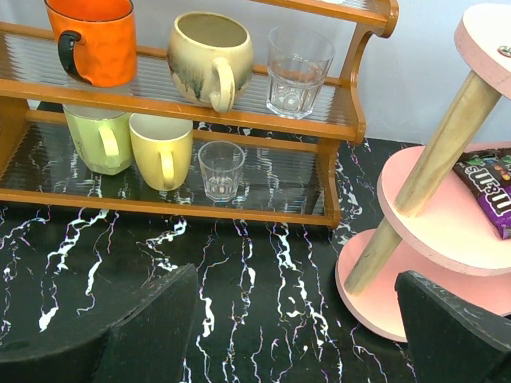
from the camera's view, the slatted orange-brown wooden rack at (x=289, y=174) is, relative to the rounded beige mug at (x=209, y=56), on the right.
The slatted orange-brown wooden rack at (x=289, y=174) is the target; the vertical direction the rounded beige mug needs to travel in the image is down.
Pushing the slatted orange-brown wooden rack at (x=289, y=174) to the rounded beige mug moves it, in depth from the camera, closer
